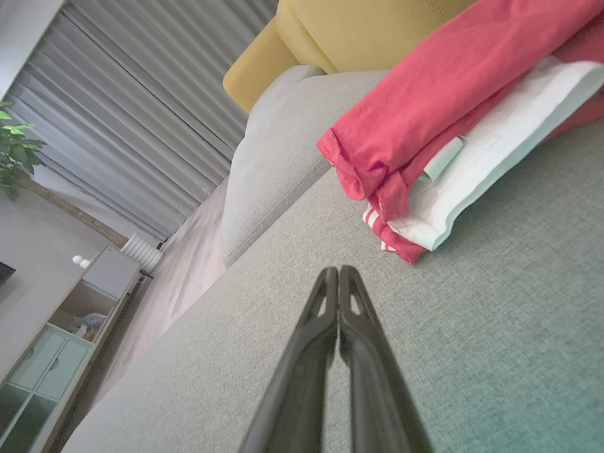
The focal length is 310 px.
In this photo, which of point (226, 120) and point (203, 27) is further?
point (226, 120)

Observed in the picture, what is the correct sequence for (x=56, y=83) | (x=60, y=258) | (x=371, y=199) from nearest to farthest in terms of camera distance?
(x=371, y=199), (x=60, y=258), (x=56, y=83)

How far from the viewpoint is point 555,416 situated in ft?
0.307

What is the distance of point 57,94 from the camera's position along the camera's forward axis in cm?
333.4

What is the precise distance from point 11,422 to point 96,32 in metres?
3.235

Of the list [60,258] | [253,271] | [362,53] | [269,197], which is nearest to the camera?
[253,271]

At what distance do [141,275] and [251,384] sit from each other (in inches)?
137.50

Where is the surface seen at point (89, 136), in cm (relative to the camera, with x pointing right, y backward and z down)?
(-222.1, -352.4, -94.2)

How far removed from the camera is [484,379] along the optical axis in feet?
0.384

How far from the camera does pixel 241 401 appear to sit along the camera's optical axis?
214mm

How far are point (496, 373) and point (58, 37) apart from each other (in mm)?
4226

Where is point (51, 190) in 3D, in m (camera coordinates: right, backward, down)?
(-2.353, -3.144, -0.329)

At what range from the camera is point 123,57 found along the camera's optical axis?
3.248 m

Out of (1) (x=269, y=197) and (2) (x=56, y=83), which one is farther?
(2) (x=56, y=83)

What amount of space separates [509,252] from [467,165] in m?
0.052

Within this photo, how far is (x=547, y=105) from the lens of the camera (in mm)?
144

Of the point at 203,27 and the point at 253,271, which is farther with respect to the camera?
the point at 203,27

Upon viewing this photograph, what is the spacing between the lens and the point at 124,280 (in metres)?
2.785

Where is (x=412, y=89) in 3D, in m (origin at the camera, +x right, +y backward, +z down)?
(0.073, -0.205, -0.091)

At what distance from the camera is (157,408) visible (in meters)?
0.304

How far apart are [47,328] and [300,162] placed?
230.8 centimetres

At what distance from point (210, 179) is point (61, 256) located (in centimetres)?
162.5

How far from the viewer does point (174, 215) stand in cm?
396.7
